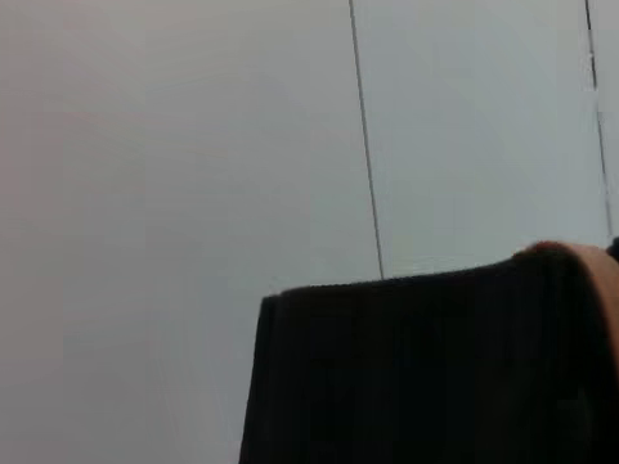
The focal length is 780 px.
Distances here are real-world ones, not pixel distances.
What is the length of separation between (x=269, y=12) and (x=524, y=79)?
0.361 m

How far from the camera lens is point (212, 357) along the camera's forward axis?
61.6cm

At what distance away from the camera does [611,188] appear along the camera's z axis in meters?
0.977

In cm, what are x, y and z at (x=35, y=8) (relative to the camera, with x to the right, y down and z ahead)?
(-18.1, -14.8, 52.5)

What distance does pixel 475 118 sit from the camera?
83.6 cm

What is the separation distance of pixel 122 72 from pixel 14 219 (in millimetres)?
133

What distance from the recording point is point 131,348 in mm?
566

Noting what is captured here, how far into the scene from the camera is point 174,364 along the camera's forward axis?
1.938 ft

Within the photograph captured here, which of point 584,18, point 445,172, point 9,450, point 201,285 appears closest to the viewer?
point 9,450

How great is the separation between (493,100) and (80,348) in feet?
1.730

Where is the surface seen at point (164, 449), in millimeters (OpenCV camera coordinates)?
(-108, 162, 580)

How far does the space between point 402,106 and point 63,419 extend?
43.0cm

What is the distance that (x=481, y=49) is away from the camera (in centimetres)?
85.5

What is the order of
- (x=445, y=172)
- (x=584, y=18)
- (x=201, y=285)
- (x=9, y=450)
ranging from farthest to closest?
(x=584, y=18) > (x=445, y=172) > (x=201, y=285) > (x=9, y=450)

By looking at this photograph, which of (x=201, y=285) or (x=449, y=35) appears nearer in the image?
(x=201, y=285)

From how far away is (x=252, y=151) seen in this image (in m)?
0.652

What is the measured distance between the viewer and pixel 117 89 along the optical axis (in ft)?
1.856

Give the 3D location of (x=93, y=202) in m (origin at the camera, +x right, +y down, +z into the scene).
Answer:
(-0.152, -0.021, 0.552)

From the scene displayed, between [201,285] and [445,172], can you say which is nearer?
[201,285]

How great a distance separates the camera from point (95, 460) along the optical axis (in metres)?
0.545

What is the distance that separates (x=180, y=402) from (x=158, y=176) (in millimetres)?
173

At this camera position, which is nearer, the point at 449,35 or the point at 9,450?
the point at 9,450

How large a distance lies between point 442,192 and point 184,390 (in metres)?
0.342
